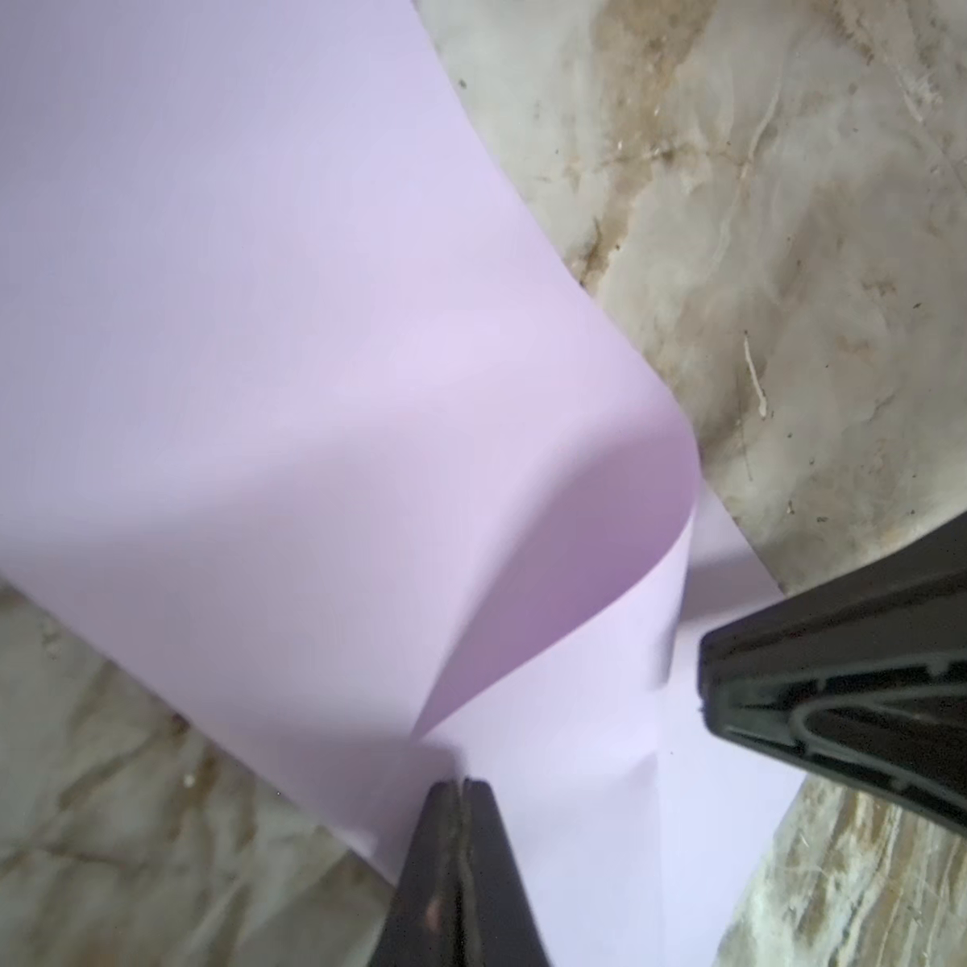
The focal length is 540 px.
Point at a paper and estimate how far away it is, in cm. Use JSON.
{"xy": [138, 267], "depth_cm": 7.6}
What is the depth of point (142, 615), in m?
0.077
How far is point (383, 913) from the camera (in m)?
0.093
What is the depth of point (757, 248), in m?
0.131
